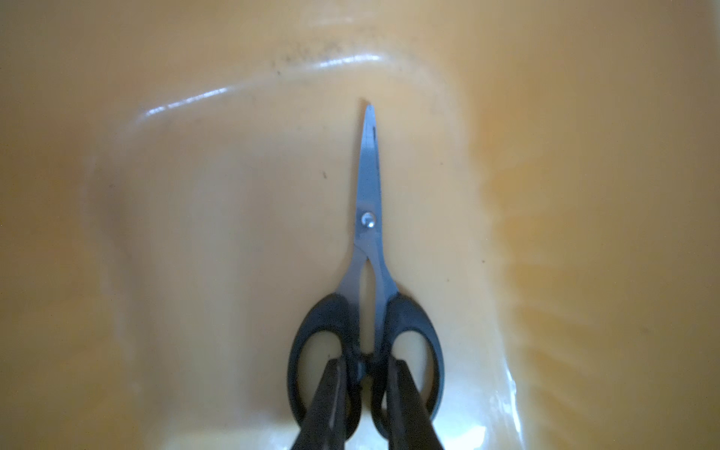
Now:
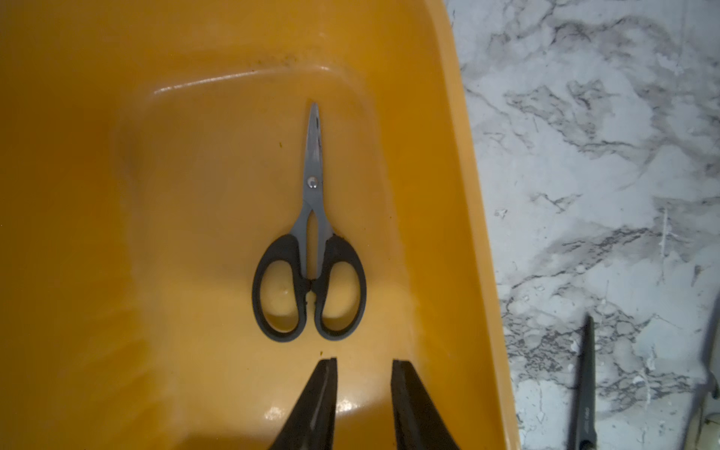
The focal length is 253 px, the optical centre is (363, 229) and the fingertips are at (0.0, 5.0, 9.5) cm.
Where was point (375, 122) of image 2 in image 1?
[456, 126]
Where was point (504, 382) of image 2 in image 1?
out of view
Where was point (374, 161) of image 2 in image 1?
[453, 181]
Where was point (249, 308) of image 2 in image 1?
[282, 402]
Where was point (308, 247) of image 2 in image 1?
[361, 309]
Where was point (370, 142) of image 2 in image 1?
[448, 154]
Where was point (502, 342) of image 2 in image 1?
out of view
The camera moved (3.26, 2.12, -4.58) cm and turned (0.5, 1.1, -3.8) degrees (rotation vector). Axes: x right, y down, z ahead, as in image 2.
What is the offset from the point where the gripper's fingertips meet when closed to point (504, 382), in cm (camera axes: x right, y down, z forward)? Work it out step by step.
Same point in image 1: out of view, so can't triangulate
Depth by eye ~ 8.3 cm
Right of the camera ~ 4.7 cm
Down from the camera ~ 4.7 cm
From the fingertips = (right, down, depth) - fingertips = (4.7, 4.7, 8.3) - (0.0, 5.0, 9.5) = (4.7, -0.3, -1.2) cm
Between the fingers? maybe
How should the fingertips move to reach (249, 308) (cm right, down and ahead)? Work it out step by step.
Same point in image 1: (282, 402)
Lens distortion: small
With the camera's turn undone = (282, 402) rotated by (-0.5, -1.1, 3.8) degrees = (265, 400)
Shift in y = 400 - 308 = 92 px
Pixels from centre = 400 - 229 = 171 px
Depth = (focal length * move down - pixels from centre * move ahead) / shift = (253 * 2.12 - 171 * (-4.58)) / 92 = (536.36 - (-783.18)) / 92 = 1319.54 / 92 = 14.3 cm
Right of the camera ~ -6.4 cm
Down from the camera ~ 4.2 cm
From the fingertips = (right, down, depth) - fingertips = (-6.4, 4.2, 14.3) - (0.0, 5.0, 9.5) = (-6.4, -0.8, 4.8) cm
Between the fingers? no
